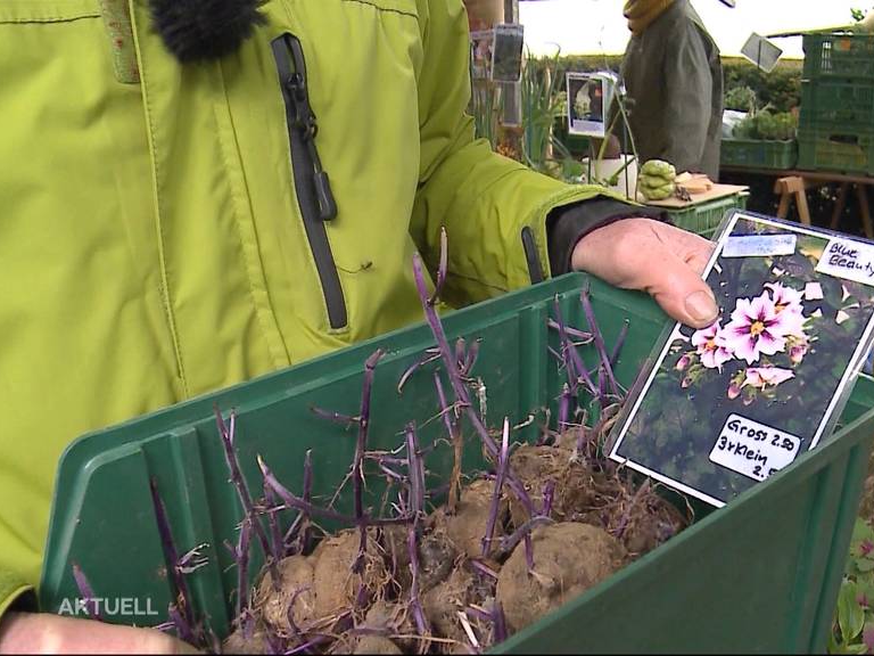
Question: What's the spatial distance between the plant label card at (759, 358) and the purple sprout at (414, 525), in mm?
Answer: ~229 millimeters

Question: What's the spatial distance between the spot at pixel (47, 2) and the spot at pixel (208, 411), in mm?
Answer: ~274 millimeters

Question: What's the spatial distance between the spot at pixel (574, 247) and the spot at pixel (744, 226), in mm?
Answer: ~173 millimeters

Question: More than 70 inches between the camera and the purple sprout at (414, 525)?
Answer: no

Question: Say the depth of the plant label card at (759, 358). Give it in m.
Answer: ~0.794 meters

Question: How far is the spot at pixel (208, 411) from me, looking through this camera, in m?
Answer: ~0.741 meters

